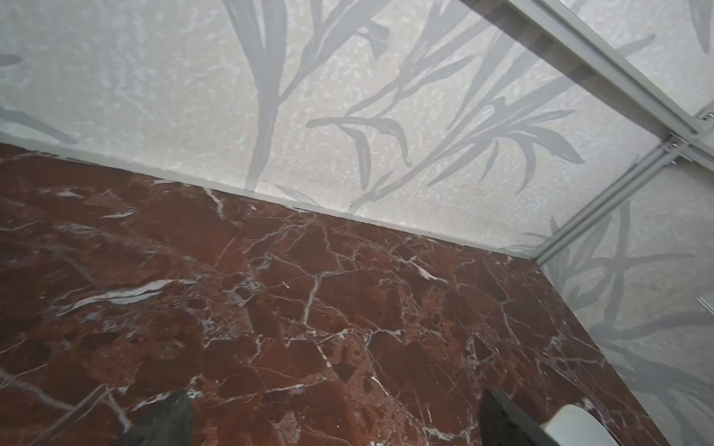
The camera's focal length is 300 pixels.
Operator: distance from camera to the point at <12, 146>?
Robot: About 34.6 cm.
Operator: distance from camera to the point at <592, 282>?
Robot: About 79.5 cm.
Operator: distance from camera to the point at <639, 11>?
Robot: About 50.0 cm.
Operator: distance from camera to the point at <443, 315>?
Robot: About 51.9 cm.
